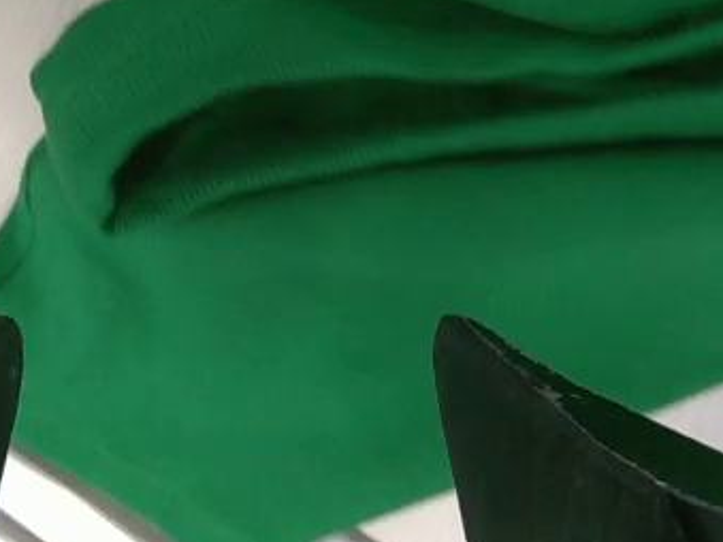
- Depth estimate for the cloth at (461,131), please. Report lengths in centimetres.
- approx. 19.2 cm
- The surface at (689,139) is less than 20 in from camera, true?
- yes
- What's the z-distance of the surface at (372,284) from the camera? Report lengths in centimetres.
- approx. 20.4 cm
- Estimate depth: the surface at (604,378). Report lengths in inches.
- approx. 8.2 in
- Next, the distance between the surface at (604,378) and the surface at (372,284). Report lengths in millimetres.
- approx. 59 mm
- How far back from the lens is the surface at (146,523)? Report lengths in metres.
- approx. 0.269 m
